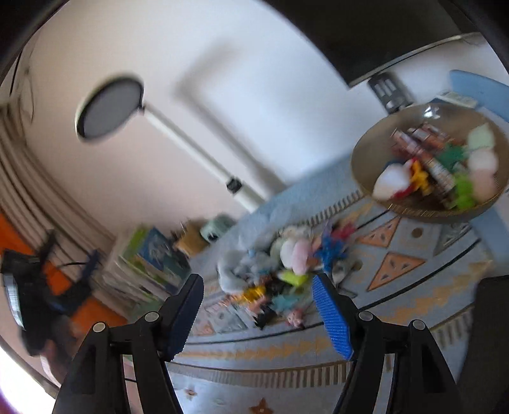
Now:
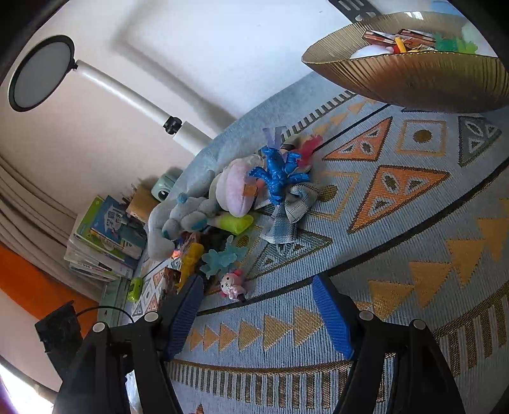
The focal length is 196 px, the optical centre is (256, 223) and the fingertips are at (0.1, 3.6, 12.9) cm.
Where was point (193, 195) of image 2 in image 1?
[258, 250]
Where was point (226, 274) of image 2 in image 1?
[292, 311]
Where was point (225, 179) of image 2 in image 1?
[290, 248]
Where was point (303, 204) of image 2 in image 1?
[342, 272]
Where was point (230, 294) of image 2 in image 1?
[295, 324]
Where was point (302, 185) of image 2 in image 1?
[343, 260]
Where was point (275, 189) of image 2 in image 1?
[327, 262]
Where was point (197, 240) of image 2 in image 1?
[262, 285]
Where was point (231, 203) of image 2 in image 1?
[297, 267]
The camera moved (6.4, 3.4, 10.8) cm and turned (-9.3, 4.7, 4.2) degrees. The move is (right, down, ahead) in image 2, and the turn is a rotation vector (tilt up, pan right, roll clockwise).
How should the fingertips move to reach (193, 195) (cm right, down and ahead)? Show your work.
Same point in image 1: (258, 250)
Lens distortion: small
With the camera's turn undone = (258, 250) rotated by (9.3, -4.7, -4.2) degrees = (243, 218)
Shift in x = 243 - 193 = 50 px
Pixels from centre = 243 - 256 = -13 px
Depth = (focal length × move right - pixels from centre × move ahead) / shift = (196 × 6.4 - (-13) × 10.8) / 50 = (1254.4 - (-140.4)) / 50 = 1394.8 / 50 = 27.9 cm
Right of the camera ≈ -9.2 cm
Down from the camera ≈ -4.1 cm
Offset = (right, down, depth) - fingertips = (-9.2, -4.1, 27.9) - (0.1, 3.6, 12.9) = (-9.3, -7.7, 15.0) cm
Is that point where the fingertips would close? no
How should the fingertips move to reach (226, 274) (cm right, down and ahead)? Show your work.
Same point in image 1: (292, 311)
Lens distortion: too large to triangulate
Depth ≈ 16.8 cm
Right of the camera = (x - centre x) × depth / focal length = (226 - 256) × 16.8 / 196 = -2.6 cm
Down from the camera = (y - centre y) × depth / focal length = (274 - 223) × 16.8 / 196 = 4.4 cm
Offset = (right, down, depth) - fingertips = (-2.6, 4.4, 16.8) - (0.1, 3.6, 12.9) = (-2.7, 0.8, 3.9) cm
Is that point where the fingertips would close? no
